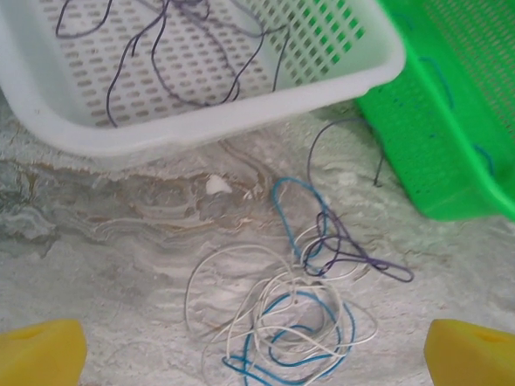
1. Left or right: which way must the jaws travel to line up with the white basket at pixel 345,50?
Right.
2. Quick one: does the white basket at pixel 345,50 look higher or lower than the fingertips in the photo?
The white basket at pixel 345,50 is higher in the photo.
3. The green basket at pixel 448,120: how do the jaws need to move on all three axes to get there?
Right 6 inches, up 1 inch, forward 8 inches.
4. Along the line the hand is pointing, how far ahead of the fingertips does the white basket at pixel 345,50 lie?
~10 inches.
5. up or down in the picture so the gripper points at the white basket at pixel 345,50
Up.
